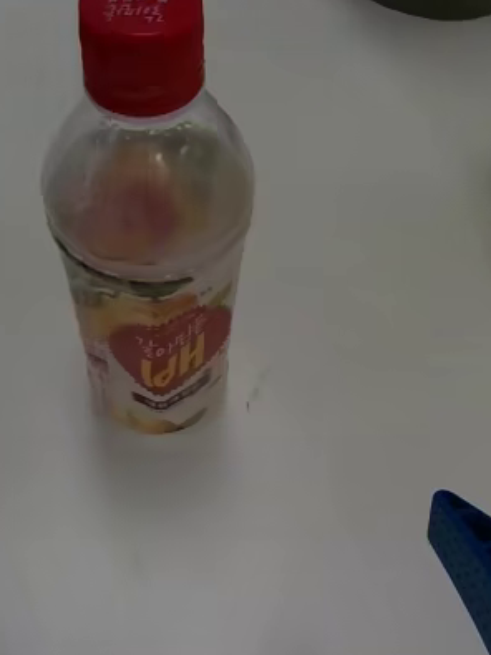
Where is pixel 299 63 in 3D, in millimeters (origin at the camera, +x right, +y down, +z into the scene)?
(37, -186, 464)

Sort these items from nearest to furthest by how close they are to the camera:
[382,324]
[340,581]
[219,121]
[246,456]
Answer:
[219,121], [340,581], [246,456], [382,324]

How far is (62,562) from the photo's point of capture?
27.7cm

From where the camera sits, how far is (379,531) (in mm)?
302

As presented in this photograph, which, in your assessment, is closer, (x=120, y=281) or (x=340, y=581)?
(x=120, y=281)

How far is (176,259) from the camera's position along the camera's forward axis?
19.1cm

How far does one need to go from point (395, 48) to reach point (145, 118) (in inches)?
14.79

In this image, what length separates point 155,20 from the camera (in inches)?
5.75

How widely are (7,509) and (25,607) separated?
43mm

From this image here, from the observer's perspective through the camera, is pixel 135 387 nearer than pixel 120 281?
No

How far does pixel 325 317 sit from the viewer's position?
36.0 cm

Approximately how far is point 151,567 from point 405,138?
1.021 feet

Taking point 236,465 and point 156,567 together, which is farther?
point 236,465

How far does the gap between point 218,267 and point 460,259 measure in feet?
0.741

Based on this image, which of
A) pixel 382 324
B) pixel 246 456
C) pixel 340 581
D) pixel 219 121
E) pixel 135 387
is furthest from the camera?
pixel 382 324

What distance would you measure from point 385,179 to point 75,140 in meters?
0.276

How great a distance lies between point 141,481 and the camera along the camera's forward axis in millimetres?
301

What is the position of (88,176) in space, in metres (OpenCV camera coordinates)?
(-0.043, -0.041, 0.176)

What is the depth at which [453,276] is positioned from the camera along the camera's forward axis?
0.382 metres

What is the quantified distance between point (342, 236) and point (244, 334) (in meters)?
0.091

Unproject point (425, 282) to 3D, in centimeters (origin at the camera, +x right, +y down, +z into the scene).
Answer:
(10.0, -2.5, 37.8)

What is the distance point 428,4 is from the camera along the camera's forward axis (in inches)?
19.44

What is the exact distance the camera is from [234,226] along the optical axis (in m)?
0.198
